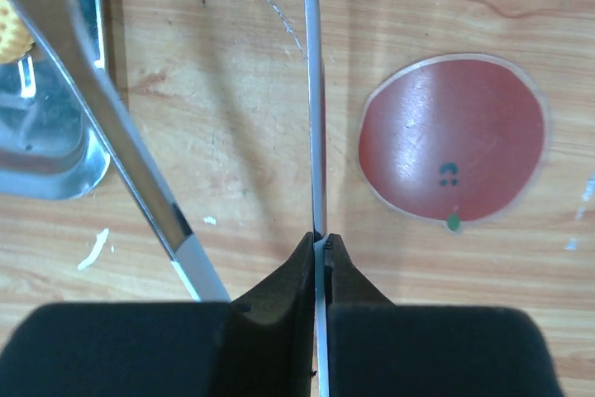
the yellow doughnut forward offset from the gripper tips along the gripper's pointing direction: 0.062 meters
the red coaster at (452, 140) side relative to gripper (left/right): right
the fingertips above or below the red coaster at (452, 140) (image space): below
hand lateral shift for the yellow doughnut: 0.129 meters to the left
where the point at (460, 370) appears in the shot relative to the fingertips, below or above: below
